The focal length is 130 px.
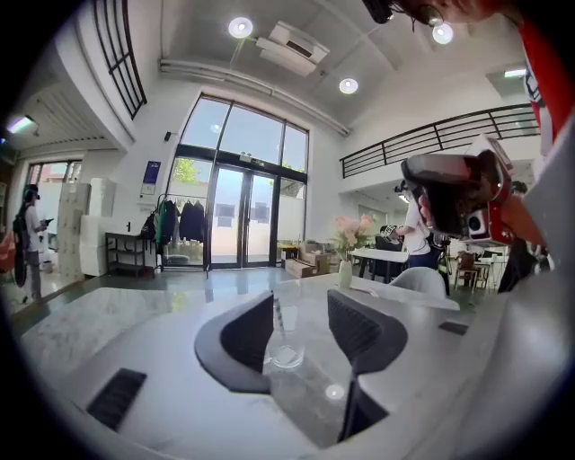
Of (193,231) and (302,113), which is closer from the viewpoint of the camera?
(193,231)

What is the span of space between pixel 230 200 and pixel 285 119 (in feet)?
10.229

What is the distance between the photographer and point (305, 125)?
12.487 feet

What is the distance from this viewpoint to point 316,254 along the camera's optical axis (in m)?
2.974

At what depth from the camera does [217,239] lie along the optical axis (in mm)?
2924

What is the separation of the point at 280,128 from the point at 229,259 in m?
4.067

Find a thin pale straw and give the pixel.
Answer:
(279,316)

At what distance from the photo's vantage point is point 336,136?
434.5cm

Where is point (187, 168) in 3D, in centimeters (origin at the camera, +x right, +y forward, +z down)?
(-231.1, 245.5, -136.5)

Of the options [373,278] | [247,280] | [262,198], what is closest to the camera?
[373,278]

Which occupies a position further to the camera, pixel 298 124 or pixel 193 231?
pixel 298 124

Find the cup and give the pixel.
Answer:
(287, 349)

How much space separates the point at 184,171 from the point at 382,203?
7124 millimetres

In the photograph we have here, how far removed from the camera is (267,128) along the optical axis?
3.418 m

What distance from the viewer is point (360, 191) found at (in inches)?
168.16

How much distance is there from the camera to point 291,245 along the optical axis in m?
3.552

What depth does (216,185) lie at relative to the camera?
2.895 meters

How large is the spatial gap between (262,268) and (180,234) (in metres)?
2.000

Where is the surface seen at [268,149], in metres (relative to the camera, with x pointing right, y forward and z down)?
(-0.630, 3.447, -2.234)
